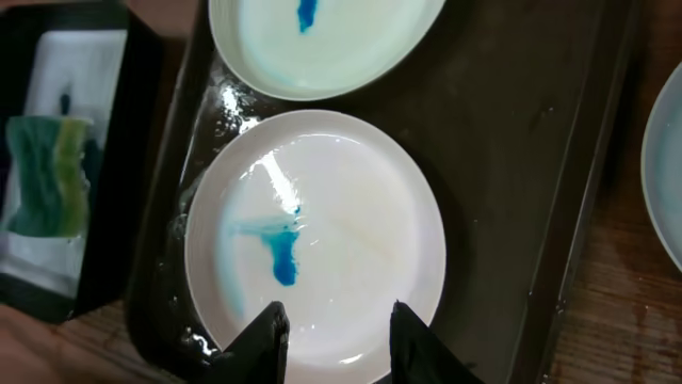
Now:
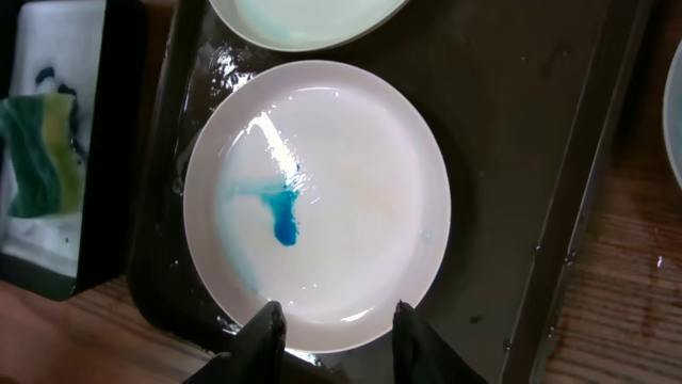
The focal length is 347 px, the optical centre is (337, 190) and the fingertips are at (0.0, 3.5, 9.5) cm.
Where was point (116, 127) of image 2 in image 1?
[125, 159]
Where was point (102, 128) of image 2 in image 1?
[111, 161]
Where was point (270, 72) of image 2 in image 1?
[274, 118]
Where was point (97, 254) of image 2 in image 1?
[97, 280]
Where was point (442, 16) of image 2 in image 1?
[438, 72]
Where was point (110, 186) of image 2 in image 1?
[114, 215]
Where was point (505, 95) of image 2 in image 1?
[497, 147]
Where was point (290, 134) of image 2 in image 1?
[292, 177]
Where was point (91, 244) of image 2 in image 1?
[92, 272]
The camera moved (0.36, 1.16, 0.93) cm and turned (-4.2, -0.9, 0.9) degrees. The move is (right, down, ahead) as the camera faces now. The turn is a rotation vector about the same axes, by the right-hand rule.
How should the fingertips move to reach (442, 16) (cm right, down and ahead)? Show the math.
Same point in image 1: (438, 72)
Lens distortion: small
Corrected for the turn = (438, 72) rotated by (4.2, 0.9, -0.9) degrees = (445, 41)
Parallax in y = 41 − 16 = 25 px
Pixels from centre = 41 − 190 = -149 px
Depth = (focal length × move down − pixels from centre × move ahead) / parallax = (347 × 1.16 − (-149) × 0.93) / 25 = (402.52 − (-138.57)) / 25 = 541.09 / 25 = 21.6 cm
Right of the camera = (x − centre x) × depth / focal length = (442 − 337) × 21.6 / 347 = 6.5 cm
Down from the camera = (y − centre y) × depth / focal length = (16 − 190) × 21.6 / 347 = -10.8 cm
Offset = (right, down, depth) − fingertips = (6.5, -10.8, 21.6) − (0.0, 3.5, 9.5) = (6.5, -14.3, 12.1) cm
Between the fingers? no
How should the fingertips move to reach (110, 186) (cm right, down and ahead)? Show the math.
Same point in image 1: (114, 215)
Lens distortion: small, but the point shifts too little to triangulate reliably
Estimated depth ≈ 27.9 cm
Right of the camera ≈ -18.5 cm
Down from the camera ≈ -0.4 cm
Offset = (right, down, depth) − fingertips = (-18.5, -0.4, 27.9) − (0.0, 3.5, 9.5) = (-18.5, -3.9, 18.4) cm
Between the fingers? no
